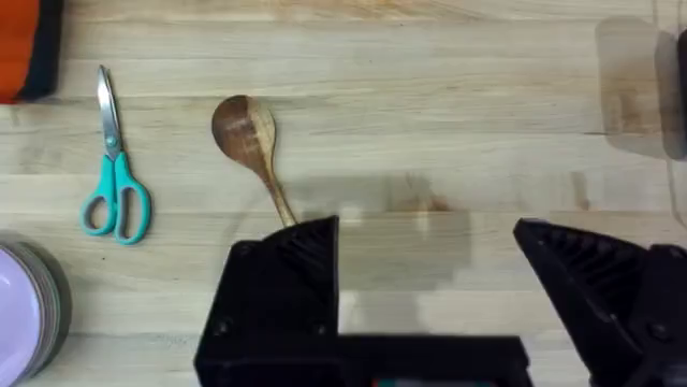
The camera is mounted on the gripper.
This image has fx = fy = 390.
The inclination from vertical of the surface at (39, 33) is 17 deg.
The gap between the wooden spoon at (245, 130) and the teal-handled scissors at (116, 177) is 0.094 m.
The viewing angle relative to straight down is 4 deg.
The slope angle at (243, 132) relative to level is 7 deg.
